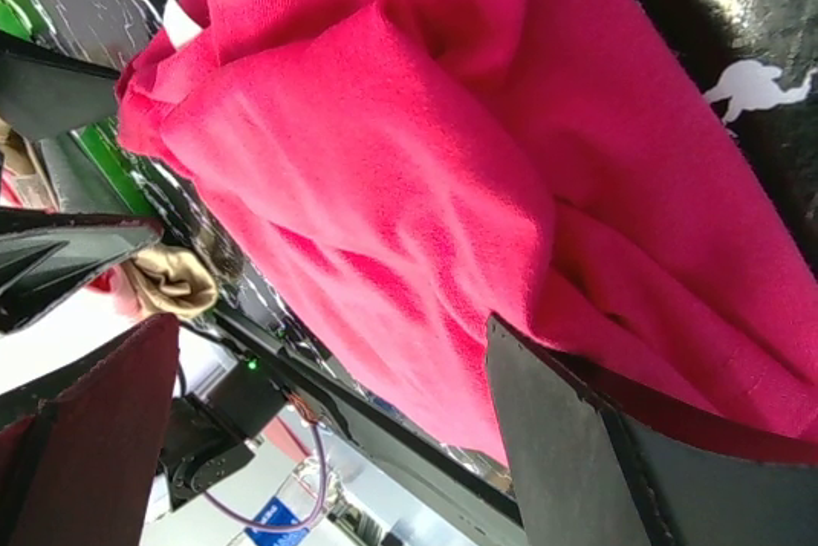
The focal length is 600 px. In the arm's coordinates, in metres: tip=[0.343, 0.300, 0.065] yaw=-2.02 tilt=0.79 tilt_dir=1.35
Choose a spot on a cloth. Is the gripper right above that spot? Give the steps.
Cloth: pixel (436, 120)
Going straight down, the gripper lands at: (389, 264)
Offset right in the picture ~ 0.007 m
Offset up in the picture ~ 0.061 m
Picture right, in the arm's axes = (cos(yaw), sin(yaw)) = (cos(-2.02), sin(-2.02)) = (-0.434, -0.901)
Picture up, in the arm's axes = (-sin(yaw), cos(yaw)) = (0.901, -0.434)
Move = offset right * picture right + offset up * picture up = 0.007 * (-0.434, -0.901) + 0.061 * (0.901, -0.434) = (0.052, -0.033) m
Target = tip + move = (0.343, 0.300) + (0.052, -0.033) = (0.395, 0.267) m
Distance to move = sqrt(0.052**2 + (-0.033)**2) = 0.062 m
Lined up (within 0.02 m)? 0.062 >= 0.02, so no
